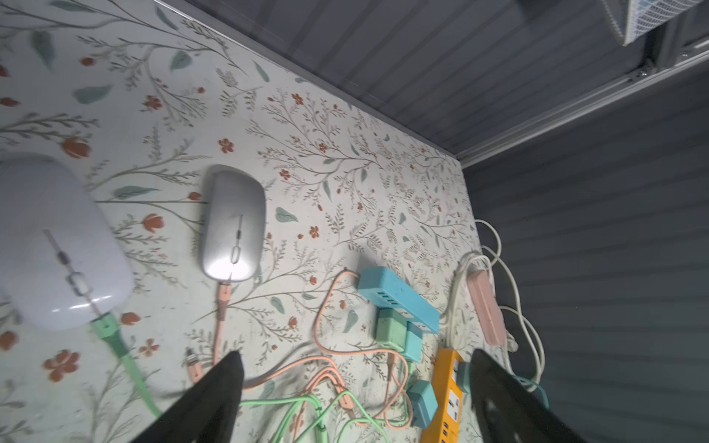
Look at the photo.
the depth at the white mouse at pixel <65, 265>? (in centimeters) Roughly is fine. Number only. 16
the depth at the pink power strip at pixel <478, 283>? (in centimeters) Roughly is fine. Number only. 60
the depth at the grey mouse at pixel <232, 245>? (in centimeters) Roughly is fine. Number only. 24
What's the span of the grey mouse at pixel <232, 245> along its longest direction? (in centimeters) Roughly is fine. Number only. 11
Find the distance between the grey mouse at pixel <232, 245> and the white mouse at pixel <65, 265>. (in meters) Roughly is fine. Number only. 0.11
